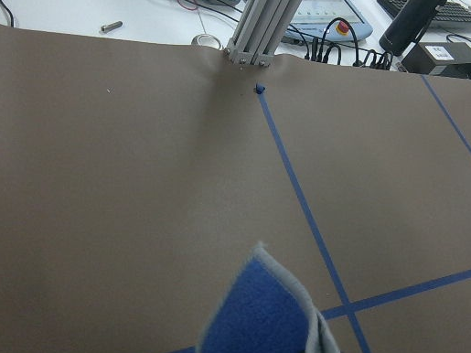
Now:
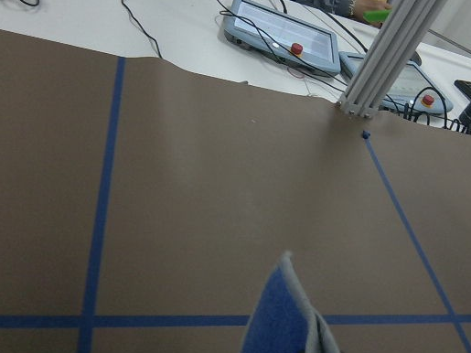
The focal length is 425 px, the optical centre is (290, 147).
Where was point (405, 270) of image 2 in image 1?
[296, 258]
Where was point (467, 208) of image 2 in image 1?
[374, 164]
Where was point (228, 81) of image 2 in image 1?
[77, 37]
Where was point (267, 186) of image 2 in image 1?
[124, 180]
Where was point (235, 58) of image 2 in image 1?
out of view
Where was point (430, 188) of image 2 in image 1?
[333, 147]
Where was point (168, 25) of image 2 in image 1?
out of view
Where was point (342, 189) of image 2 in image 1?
[225, 167]
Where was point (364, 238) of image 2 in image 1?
[248, 227]
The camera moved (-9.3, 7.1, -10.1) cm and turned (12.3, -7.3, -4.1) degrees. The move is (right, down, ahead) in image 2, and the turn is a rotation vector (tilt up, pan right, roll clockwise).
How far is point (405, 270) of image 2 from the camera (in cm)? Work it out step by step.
Match in image 1: (296, 258)
Lens distortion: small
Without the rotation = (296, 258) rotated by (-12.3, 7.3, 4.1) degrees = (341, 367)
Shift in y = 367 - 270 = 97 px
Pixels from centre = 367 - 147 = 220 px
Depth = (focal length * move down - pixels from centre * move ahead) / shift = (425 * 7.1 - 220 * (-10.1)) / 97 = (3017.5 - (-2222)) / 97 = 5239.5 / 97 = 54.0 cm
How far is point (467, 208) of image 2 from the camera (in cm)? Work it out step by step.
Match in image 1: (374, 164)
Lens distortion: small
Without the rotation = (374, 164) rotated by (-12.3, 7.3, 4.1) degrees = (431, 268)
Shift in y = 268 - 208 = 60 px
Pixels from centre = 268 - 147 = 121 px
Depth = (focal length * move down - pixels from centre * move ahead) / shift = (425 * 7.1 - 121 * (-10.1)) / 60 = (3017.5 - (-1222.1)) / 60 = 4239.6 / 60 = 70.7 cm
